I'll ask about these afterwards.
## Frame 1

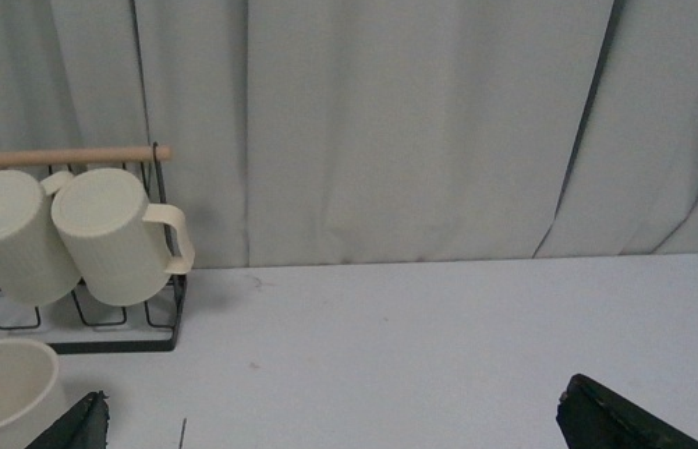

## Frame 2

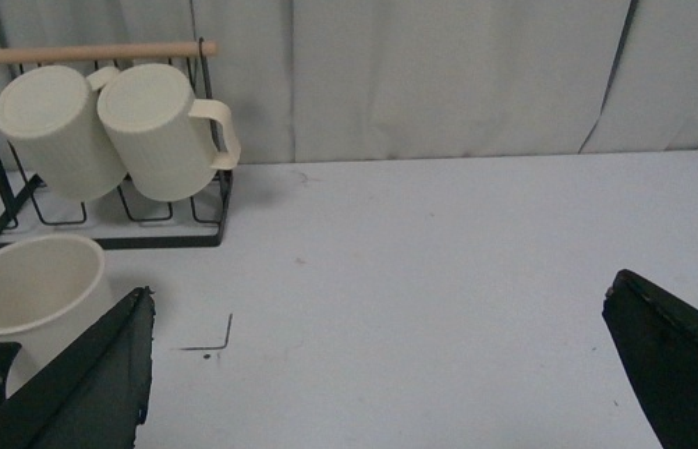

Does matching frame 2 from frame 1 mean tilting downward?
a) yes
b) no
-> a
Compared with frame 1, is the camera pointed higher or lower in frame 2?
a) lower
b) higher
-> a
